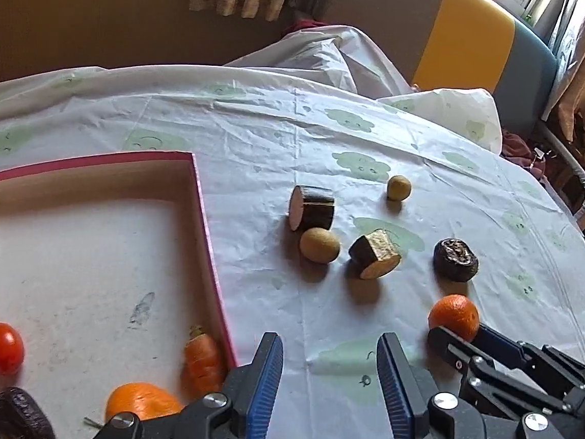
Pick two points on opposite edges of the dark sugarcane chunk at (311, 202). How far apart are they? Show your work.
Physical size ≈ 3.1 cm
Opposite edges: (310, 228), (312, 186)
Apparent size = √((312 − 310)² + (228 − 186)²) = 42 px
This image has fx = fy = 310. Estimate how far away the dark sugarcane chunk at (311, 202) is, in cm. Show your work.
Distance = focal length × physical size / apparent size = 310 × 3.1 / 42 = 22.9 cm
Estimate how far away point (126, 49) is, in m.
0.78
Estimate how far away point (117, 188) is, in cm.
19.4
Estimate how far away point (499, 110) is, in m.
1.09
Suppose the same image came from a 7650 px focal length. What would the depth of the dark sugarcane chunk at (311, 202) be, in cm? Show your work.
Distance = focal length × physical size / apparent size = 7650 × 3.1 / 42 = 564.6 cm
